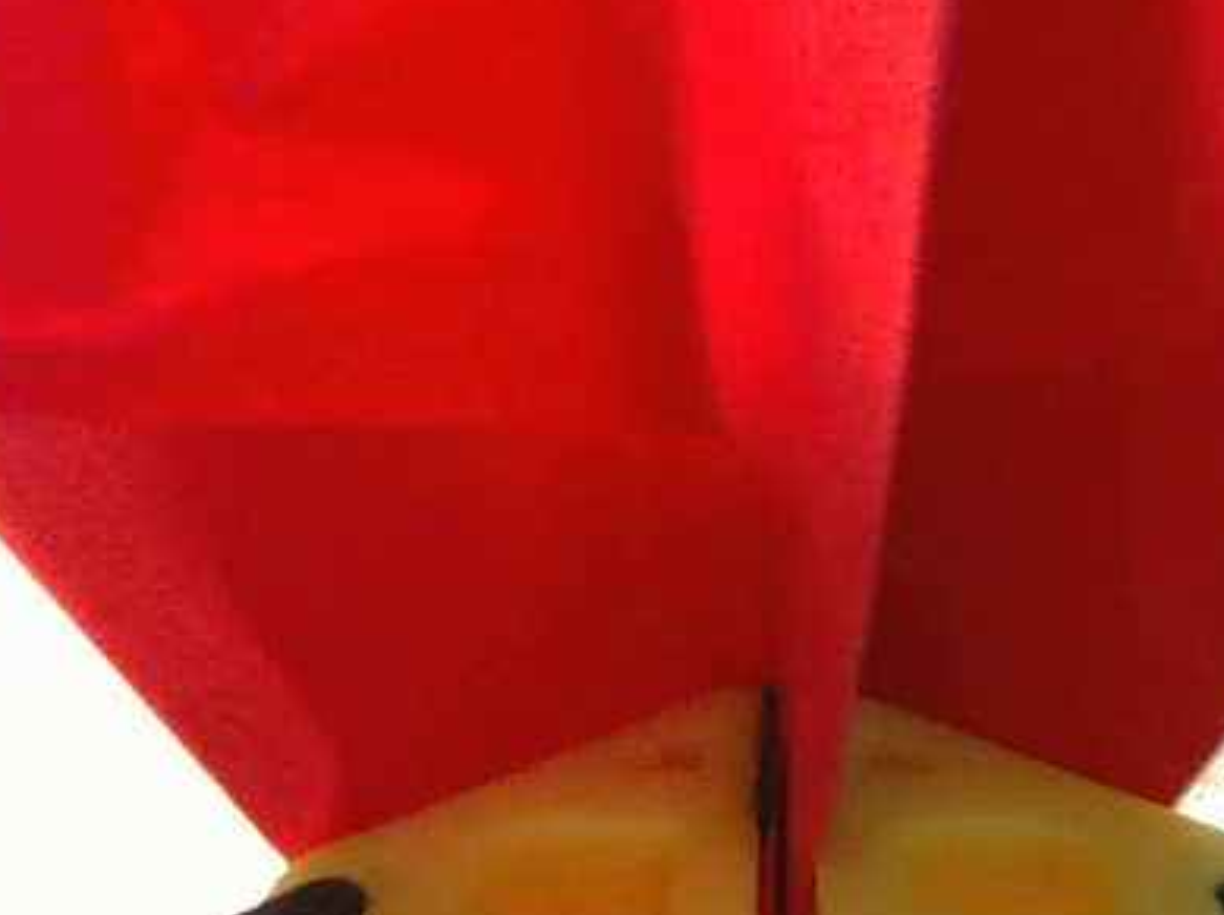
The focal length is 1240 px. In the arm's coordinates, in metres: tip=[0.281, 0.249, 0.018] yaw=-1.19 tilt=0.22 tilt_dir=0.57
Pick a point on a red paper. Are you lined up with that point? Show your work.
Red paper: at (652, 70)
Where the gripper would land: (788, 687)
Offset right in the picture ≈ -0.009 m
Offset up in the picture ≈ 0.051 m
Picture right, in the arm's axes = (cos(yaw), sin(yaw)) = (cos(-1.19), sin(-1.19)) = (0.372, -0.928)
Picture up, in the arm's axes = (-sin(yaw), cos(yaw)) = (0.928, 0.372)
Move = offset right · picture right + offset up · picture up = -0.009 · (0.372, -0.928) + 0.051 · (0.928, 0.372) = (0.044, 0.027) m
Goal = tip + move = (0.281, 0.249) + (0.044, 0.027) = (0.325, 0.276) m
Distance to move = √(0.044² + 0.027²) = 0.052 m
Lined up (within 0.02 m)? 0.052 ≥ 0.02, so no
